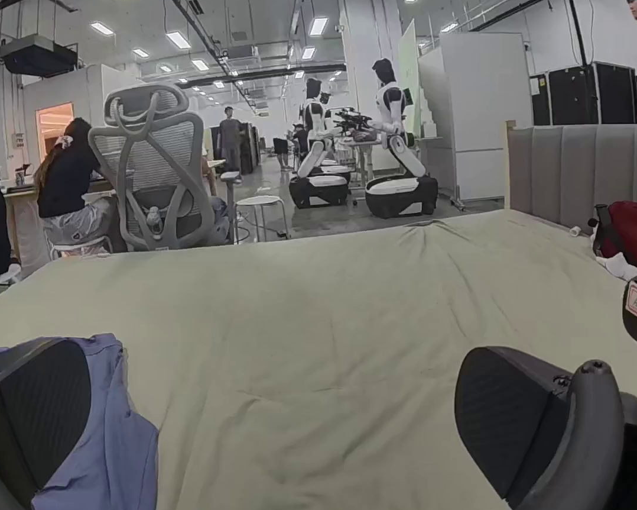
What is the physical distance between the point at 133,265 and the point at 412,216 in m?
2.633

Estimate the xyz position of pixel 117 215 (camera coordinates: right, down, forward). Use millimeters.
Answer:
(-1110, -182, 1634)

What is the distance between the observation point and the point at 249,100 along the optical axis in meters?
6.858

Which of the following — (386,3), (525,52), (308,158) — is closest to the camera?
(525,52)

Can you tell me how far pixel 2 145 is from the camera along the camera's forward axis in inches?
179.92

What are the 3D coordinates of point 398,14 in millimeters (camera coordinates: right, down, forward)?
(1644, -4309, 5030)

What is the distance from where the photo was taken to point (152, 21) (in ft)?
17.966

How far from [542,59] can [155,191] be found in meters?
8.003

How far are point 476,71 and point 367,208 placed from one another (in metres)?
1.859

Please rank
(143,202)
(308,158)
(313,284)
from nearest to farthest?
1. (313,284)
2. (143,202)
3. (308,158)

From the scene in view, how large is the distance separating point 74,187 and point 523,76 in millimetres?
3989

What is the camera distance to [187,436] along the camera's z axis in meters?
0.411

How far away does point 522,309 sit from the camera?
0.638m

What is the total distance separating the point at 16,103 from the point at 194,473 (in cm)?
836.6

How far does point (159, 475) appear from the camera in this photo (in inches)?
13.41

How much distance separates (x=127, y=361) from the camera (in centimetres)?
56.6

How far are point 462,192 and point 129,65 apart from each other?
24.125 ft

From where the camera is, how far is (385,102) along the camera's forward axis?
9.546 ft

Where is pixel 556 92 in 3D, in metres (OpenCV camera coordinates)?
(3.217, -1.892, 3.385)

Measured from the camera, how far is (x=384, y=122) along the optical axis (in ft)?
9.624

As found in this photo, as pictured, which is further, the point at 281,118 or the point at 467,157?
the point at 281,118

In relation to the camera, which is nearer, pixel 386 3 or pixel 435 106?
pixel 435 106

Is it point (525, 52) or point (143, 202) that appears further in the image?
point (525, 52)
